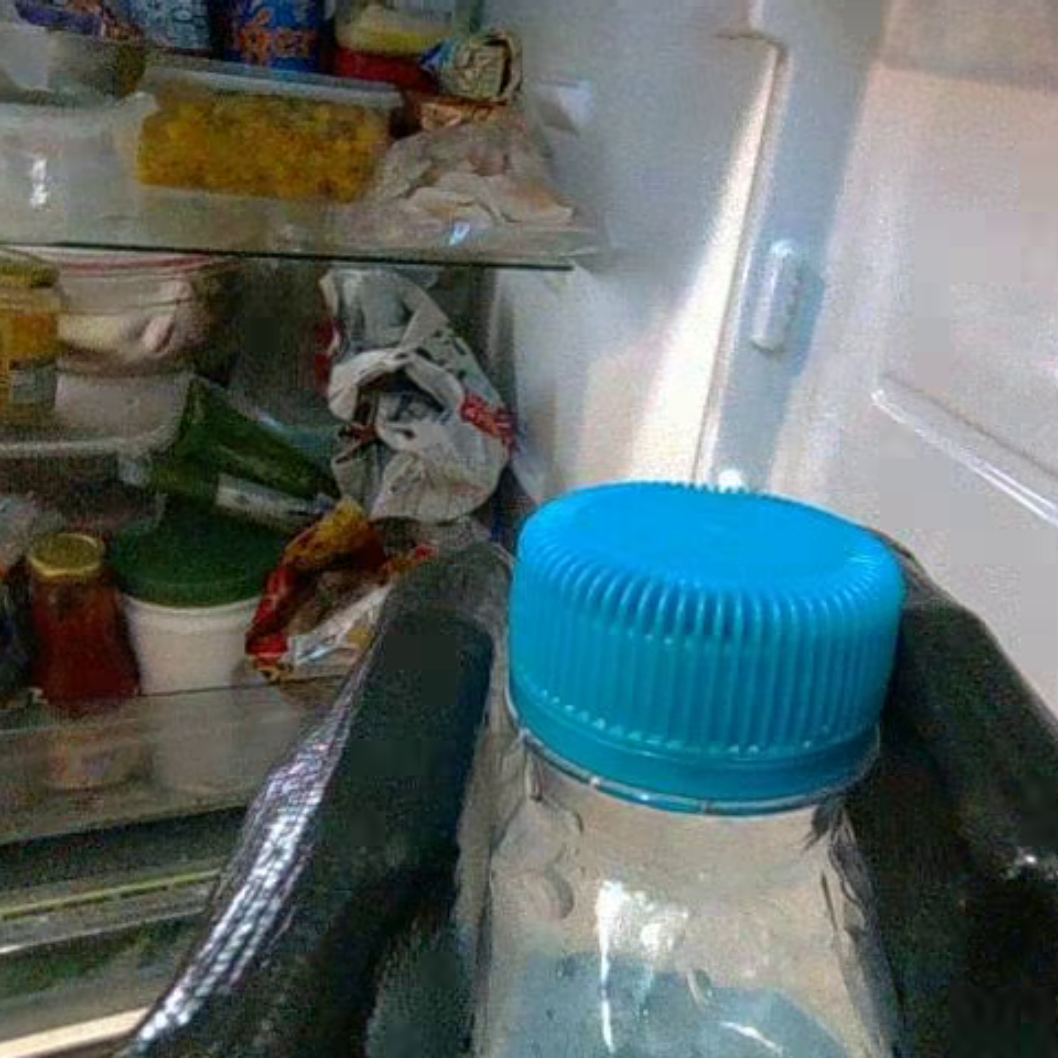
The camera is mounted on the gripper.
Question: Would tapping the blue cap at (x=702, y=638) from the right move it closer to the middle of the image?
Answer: Yes.

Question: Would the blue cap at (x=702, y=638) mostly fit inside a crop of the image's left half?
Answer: No.

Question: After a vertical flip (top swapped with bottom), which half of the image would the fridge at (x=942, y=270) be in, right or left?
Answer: Right.

